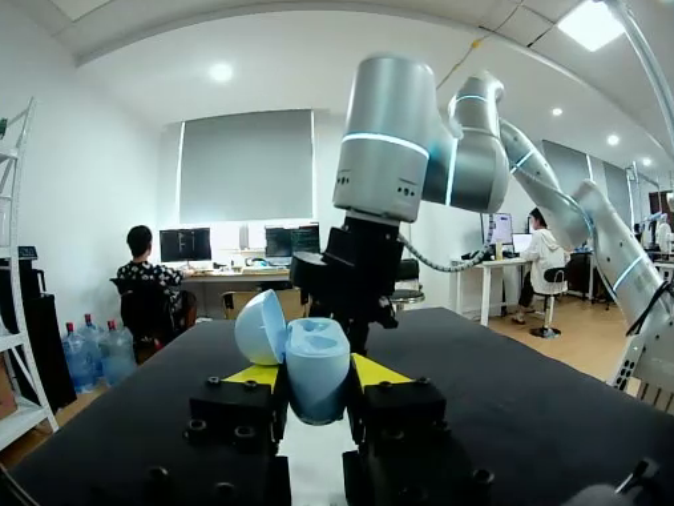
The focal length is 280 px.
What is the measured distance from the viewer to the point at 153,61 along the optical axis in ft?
4.796

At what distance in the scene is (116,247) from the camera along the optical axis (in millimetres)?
1951

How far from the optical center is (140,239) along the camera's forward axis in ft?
5.239

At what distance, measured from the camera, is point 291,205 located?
9.388 feet

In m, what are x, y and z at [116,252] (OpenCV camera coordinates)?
(-1.974, -0.001, 1.949)

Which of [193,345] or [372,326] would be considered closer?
[193,345]

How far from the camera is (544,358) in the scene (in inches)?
13.36

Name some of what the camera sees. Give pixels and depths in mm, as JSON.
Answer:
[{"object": "case", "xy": [319, 378], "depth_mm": 97}]

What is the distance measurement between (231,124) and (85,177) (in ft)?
5.673

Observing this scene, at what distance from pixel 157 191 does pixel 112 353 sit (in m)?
2.008

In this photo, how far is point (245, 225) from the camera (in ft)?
9.176

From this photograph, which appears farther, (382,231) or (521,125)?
(521,125)

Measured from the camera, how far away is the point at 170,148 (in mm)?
2666

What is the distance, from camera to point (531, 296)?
7.661 ft

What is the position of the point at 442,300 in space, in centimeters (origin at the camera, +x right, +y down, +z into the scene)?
(114.5, 51.0, 287.1)

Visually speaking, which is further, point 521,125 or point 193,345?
point 521,125

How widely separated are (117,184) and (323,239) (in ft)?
7.105

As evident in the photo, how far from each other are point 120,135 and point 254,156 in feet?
4.833
